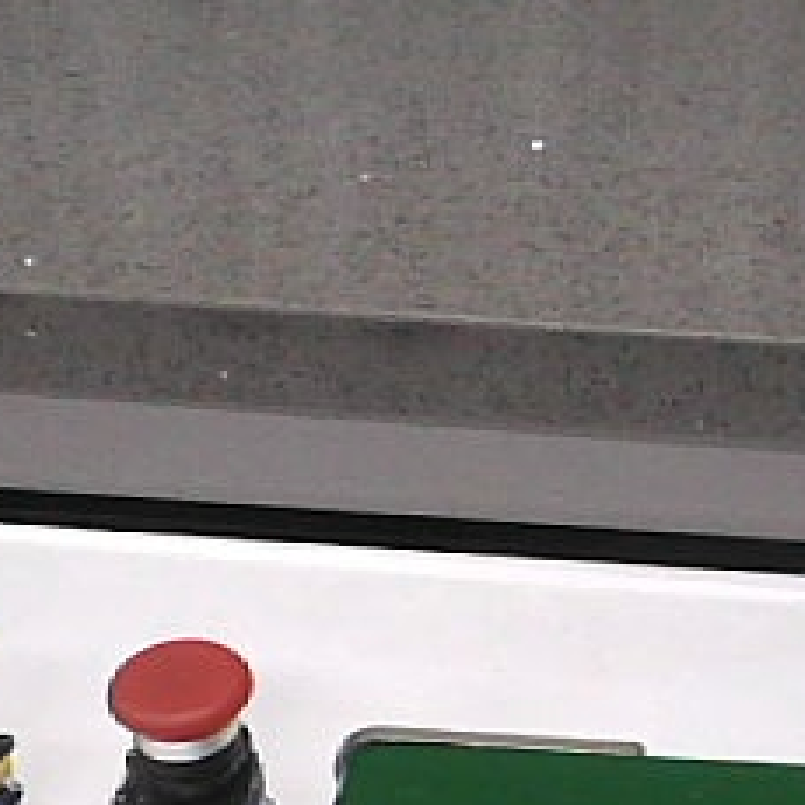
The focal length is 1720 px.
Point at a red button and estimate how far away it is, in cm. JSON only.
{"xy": [180, 691], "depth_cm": 46.0}
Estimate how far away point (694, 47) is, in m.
0.80
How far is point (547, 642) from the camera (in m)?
0.60
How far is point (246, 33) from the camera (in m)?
0.80
